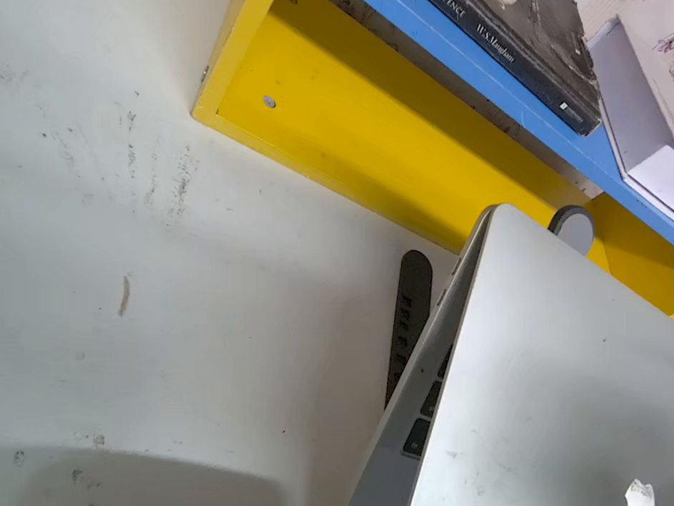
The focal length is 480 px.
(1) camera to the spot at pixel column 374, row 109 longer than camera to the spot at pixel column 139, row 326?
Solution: Yes.
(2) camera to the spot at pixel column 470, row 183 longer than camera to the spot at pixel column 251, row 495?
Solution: Yes.
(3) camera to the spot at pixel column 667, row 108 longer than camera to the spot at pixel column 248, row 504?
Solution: Yes.
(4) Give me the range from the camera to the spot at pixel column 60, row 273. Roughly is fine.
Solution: Around 263mm.
